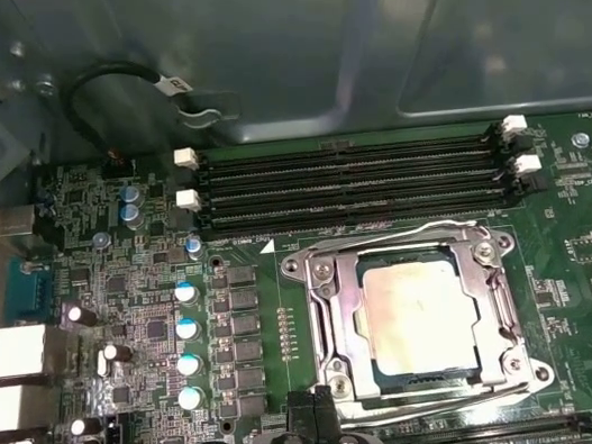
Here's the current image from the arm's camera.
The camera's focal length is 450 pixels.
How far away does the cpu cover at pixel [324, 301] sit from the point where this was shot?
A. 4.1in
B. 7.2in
B.

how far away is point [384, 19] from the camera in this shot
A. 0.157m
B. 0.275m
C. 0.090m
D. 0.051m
A.

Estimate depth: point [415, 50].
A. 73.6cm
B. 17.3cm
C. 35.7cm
B.

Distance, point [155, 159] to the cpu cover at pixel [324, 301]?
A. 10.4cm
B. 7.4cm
A.

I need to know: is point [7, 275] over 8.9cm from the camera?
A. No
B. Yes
B.

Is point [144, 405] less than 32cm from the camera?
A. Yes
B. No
A.

